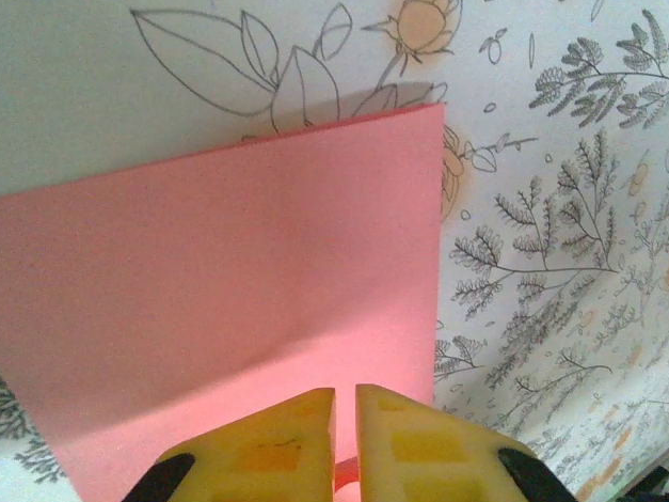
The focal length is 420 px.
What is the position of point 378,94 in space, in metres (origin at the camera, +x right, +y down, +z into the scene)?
(0.010, -0.034, 0.091)

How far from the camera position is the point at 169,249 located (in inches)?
3.10

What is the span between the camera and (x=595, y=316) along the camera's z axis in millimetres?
199

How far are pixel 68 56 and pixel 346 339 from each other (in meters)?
0.09

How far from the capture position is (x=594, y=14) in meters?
0.12

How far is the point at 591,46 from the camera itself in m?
0.12

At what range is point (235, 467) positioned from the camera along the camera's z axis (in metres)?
0.06

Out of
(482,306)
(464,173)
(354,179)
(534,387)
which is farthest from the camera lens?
(534,387)

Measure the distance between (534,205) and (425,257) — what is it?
0.05 meters

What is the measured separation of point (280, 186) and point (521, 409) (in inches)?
6.75

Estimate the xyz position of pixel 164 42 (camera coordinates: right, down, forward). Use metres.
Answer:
(-0.027, -0.034, 0.067)

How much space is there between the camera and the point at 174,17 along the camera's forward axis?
0.07 meters

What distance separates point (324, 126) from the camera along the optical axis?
0.09m

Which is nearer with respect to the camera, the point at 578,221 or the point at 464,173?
the point at 464,173

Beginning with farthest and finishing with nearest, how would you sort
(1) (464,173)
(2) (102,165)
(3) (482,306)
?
(3) (482,306), (1) (464,173), (2) (102,165)

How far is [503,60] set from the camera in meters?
0.11

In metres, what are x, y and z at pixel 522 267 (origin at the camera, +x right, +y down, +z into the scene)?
(0.068, 0.006, 0.148)

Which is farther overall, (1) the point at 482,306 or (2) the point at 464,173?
(1) the point at 482,306

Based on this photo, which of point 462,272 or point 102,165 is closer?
point 102,165

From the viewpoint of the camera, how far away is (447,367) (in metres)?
0.15

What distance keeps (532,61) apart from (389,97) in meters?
0.05

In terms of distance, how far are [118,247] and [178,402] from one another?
39 mm

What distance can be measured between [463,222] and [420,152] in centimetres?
3.1
